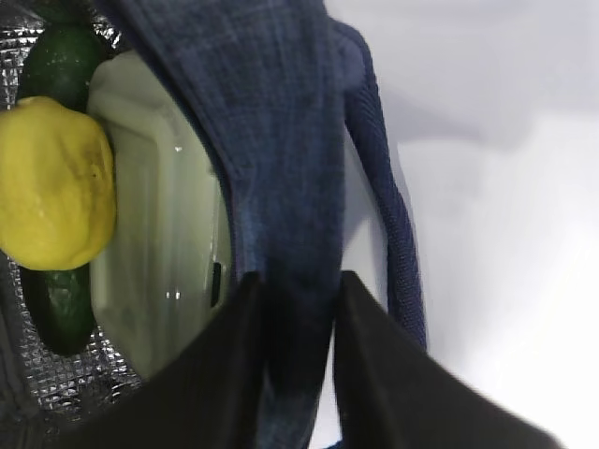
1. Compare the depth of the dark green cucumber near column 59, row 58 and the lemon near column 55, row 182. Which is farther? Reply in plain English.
the dark green cucumber
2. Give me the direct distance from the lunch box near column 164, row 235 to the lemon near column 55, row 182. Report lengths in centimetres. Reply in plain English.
About 4.6 cm apart.
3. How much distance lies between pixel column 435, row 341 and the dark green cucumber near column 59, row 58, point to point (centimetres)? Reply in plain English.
21.4 cm
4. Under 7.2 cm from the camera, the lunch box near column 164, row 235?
no
